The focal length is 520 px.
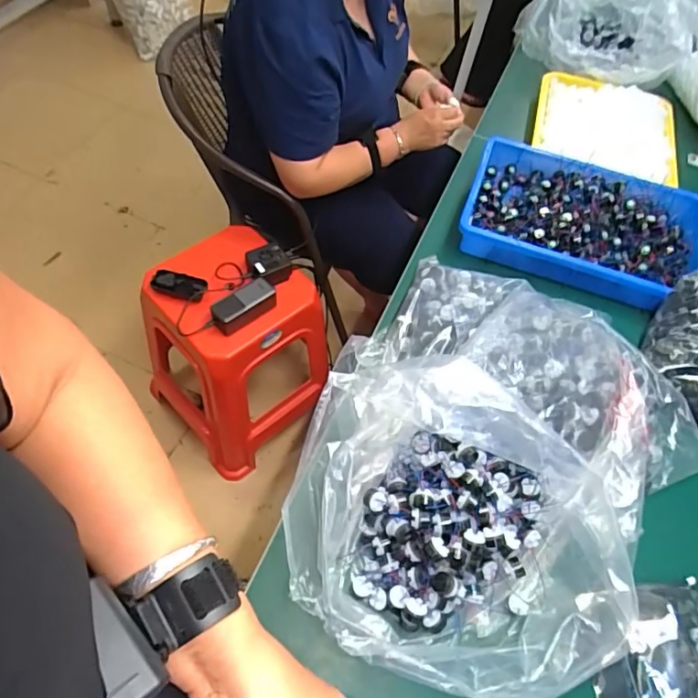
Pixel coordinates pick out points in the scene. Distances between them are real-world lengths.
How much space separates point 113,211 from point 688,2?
1.751 metres

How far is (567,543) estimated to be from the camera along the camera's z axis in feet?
1.939

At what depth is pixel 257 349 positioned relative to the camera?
3.525ft

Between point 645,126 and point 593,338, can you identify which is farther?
point 645,126

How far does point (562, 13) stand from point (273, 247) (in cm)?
91.1

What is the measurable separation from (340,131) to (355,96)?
0.287 feet

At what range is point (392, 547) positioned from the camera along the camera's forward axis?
550 mm

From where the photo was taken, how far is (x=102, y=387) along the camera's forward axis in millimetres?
315

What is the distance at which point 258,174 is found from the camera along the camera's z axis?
112.7 centimetres

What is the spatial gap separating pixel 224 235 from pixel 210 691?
1017 millimetres

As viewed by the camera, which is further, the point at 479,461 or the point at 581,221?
the point at 581,221

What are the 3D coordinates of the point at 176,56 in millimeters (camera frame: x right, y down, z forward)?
(-410, -691, 1259)

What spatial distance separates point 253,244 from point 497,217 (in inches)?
20.78

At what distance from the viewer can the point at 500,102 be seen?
1175mm

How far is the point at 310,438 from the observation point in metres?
0.545

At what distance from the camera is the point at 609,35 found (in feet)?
4.290

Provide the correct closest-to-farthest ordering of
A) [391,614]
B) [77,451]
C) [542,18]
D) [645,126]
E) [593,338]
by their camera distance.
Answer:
[77,451] < [391,614] < [593,338] < [645,126] < [542,18]

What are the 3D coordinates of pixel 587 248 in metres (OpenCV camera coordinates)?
(0.357, -0.150, 0.803)

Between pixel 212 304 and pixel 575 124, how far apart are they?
84.0 centimetres

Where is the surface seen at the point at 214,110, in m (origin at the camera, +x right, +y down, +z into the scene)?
(-0.332, -0.586, 1.306)

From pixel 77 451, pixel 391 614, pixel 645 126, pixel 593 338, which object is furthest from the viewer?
pixel 645 126

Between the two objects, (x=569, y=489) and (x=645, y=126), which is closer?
(x=569, y=489)

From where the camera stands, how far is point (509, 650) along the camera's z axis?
20.12 inches
